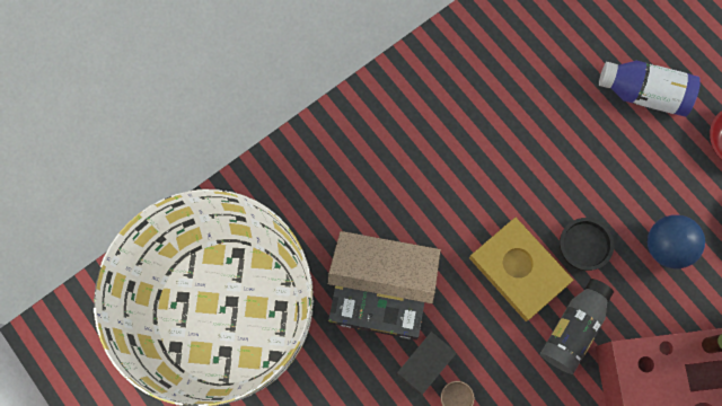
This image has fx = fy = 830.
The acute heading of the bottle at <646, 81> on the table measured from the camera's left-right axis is 16°.
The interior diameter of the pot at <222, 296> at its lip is 21.6 cm.
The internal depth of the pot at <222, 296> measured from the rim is 14.5 cm.
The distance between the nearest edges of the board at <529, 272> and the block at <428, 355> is 9.0 cm.
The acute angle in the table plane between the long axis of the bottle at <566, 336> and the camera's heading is 37°.
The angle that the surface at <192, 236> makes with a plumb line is 18°.
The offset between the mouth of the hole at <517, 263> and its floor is 1.1 cm.
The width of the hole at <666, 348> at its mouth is 1.5 cm.
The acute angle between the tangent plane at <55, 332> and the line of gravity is 90°.
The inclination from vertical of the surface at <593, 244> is 90°.
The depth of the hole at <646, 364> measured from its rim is 3.2 cm.
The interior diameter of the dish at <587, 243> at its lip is 5.5 cm.
